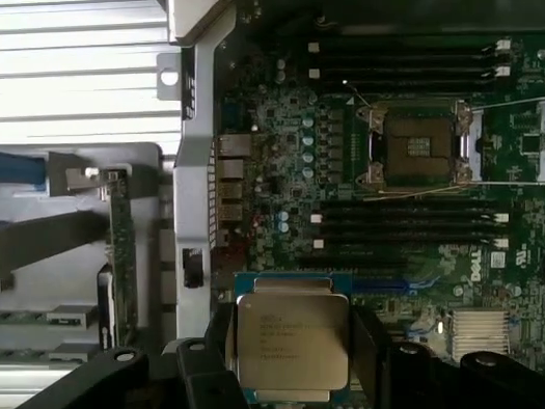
Between the spot at pixel (433, 91) and the cpu at (291, 346), which is further from where the shot was taken?
Answer: The spot at pixel (433, 91).
Between the spot at pixel (225, 331) and the spot at pixel (327, 224), which is further from where the shot was taken?
Answer: The spot at pixel (327, 224).
Q: distance between the spot at pixel (245, 100) and the spot at pixel (526, 283), in cm? No need to be exact.
Answer: 29cm.
What depth would a depth sensor at the camera report for the spot at pixel (56, 373), in cm? No need to be exact.
Answer: 37cm.
Give the depth of the spot at pixel (526, 283) relative to the camera. Report lengths in cm. No need to be exact.
Answer: 35cm.
